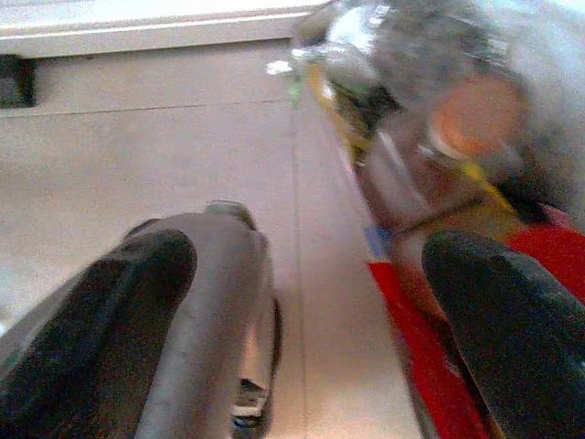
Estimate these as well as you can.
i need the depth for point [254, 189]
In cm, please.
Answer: about 56.1 cm
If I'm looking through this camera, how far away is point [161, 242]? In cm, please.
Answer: about 9.3 cm
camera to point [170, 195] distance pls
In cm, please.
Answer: about 57.1 cm
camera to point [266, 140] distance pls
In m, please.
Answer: about 0.569 m
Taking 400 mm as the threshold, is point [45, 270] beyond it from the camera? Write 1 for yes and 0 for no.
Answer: 1
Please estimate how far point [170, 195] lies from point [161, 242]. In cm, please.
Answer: about 50.4 cm
